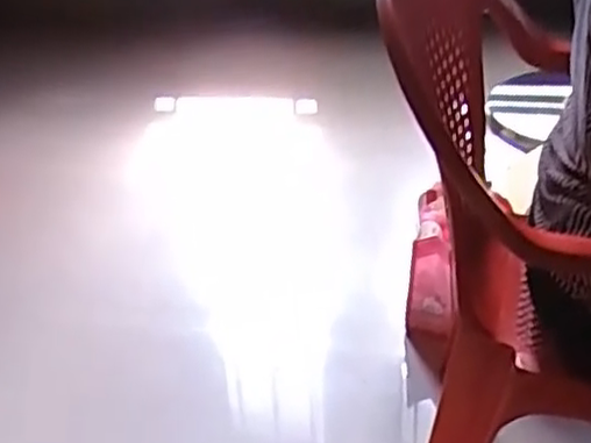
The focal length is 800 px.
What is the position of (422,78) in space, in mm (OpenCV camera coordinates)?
(141, -159, 900)

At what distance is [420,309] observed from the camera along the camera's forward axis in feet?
4.646

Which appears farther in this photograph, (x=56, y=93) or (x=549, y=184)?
(x=56, y=93)

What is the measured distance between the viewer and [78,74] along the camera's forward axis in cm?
250.5

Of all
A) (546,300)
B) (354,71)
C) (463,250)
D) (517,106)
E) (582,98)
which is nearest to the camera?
(582,98)

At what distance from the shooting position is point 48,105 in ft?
8.508

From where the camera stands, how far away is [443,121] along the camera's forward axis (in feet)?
3.146

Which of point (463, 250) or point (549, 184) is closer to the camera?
point (549, 184)

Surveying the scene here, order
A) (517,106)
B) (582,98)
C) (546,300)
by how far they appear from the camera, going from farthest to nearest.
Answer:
(517,106) > (546,300) > (582,98)

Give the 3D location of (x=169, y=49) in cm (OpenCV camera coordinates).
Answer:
(-43.3, -59.1, 270.4)

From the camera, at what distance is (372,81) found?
2.533 meters

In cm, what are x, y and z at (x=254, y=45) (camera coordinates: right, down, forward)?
(-13.7, -58.0, 262.4)

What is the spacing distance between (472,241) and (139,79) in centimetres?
183.2

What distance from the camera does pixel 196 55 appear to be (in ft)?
9.023

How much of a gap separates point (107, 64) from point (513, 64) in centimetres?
121.7

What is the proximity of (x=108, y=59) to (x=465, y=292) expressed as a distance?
1.769 meters

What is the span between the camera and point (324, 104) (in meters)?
2.594

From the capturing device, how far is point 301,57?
246.1cm

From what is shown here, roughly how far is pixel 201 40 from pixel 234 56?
12.6 cm

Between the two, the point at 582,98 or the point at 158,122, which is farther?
the point at 158,122

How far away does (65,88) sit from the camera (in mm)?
2543

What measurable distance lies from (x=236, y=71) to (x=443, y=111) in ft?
6.503

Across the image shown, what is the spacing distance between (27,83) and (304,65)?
95.3cm
